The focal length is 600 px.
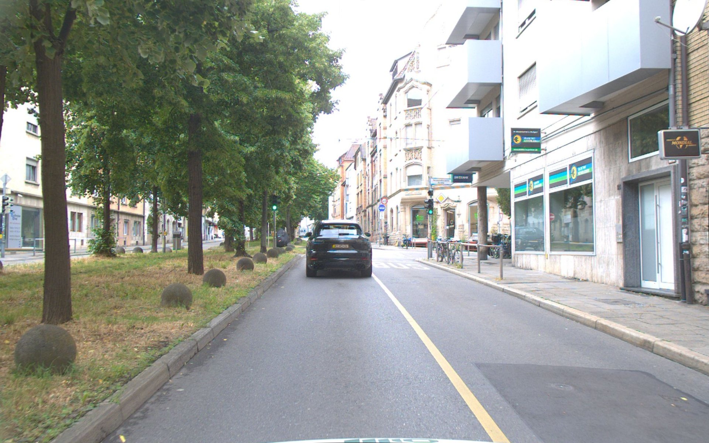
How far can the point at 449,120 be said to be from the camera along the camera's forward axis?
51636 millimetres

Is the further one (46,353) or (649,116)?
(649,116)

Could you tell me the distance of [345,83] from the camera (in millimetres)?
14155

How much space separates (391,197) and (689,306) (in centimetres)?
4907

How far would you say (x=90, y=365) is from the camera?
5504 mm

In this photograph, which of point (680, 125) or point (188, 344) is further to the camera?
point (680, 125)

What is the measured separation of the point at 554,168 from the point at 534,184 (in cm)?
185

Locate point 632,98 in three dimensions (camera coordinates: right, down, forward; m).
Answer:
(6.25, -2.61, 13.68)

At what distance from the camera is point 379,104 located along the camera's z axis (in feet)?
225

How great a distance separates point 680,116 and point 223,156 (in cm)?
997

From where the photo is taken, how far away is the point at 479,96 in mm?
26409

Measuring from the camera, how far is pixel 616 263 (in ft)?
47.2

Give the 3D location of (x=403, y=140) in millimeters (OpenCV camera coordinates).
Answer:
(3899, -6572, 53251)

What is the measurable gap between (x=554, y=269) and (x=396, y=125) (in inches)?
1564

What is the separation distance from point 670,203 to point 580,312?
13.2 ft

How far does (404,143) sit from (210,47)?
153 ft

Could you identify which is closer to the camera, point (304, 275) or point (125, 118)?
point (125, 118)

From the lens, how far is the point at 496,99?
24.7 metres

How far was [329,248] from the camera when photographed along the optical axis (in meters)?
16.7

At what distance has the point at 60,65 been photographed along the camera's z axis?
7006 millimetres

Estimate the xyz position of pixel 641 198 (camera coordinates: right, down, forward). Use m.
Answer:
(6.43, -0.43, 13.62)

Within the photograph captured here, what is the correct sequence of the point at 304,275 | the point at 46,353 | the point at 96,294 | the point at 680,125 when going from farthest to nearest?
1. the point at 304,275
2. the point at 680,125
3. the point at 96,294
4. the point at 46,353

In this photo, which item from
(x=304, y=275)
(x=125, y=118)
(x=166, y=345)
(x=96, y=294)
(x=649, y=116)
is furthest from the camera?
(x=304, y=275)
